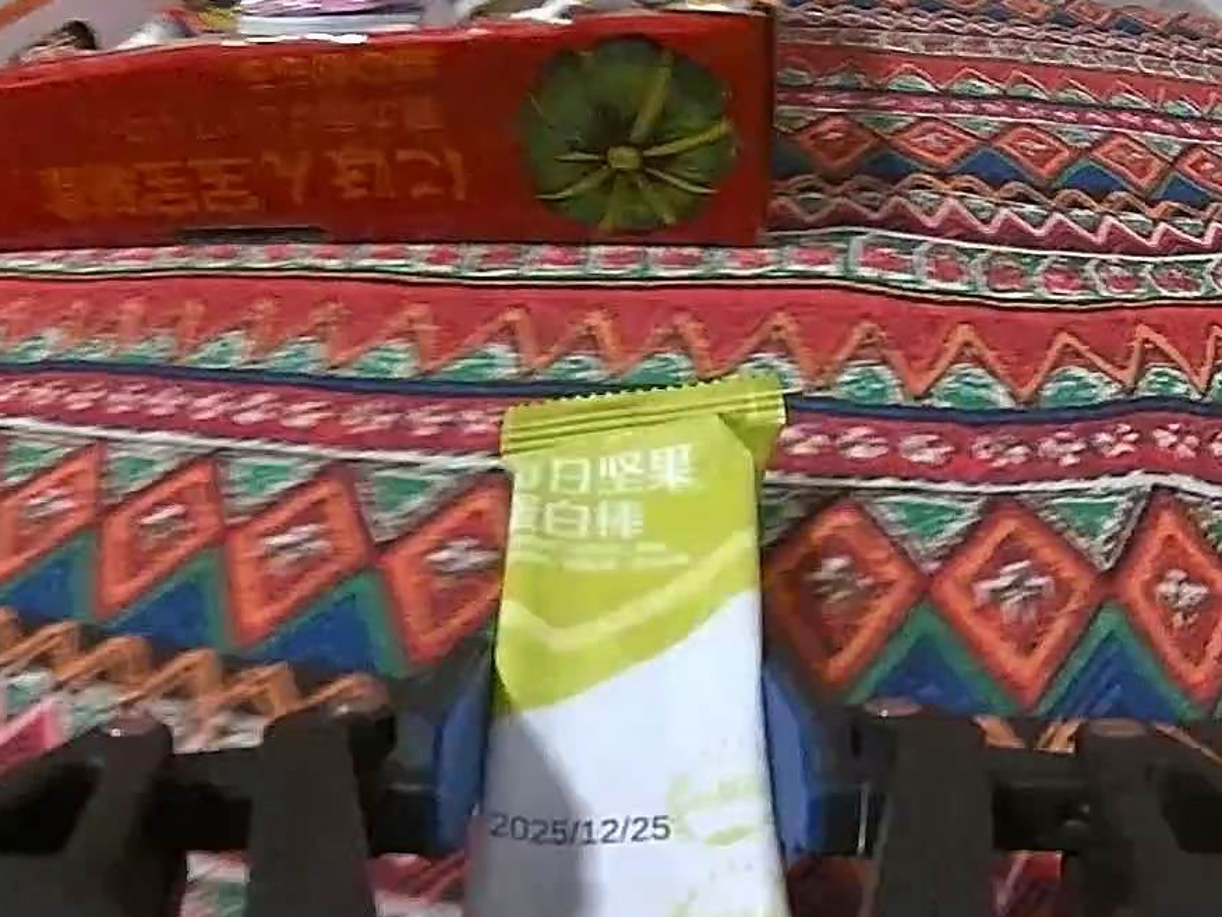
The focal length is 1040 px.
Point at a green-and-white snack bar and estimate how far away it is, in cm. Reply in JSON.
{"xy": [634, 607], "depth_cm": 13.8}
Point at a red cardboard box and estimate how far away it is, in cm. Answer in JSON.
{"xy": [342, 162], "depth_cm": 28.8}
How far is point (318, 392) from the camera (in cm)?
24.7
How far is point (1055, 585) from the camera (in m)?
0.184
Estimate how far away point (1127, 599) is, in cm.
18.1
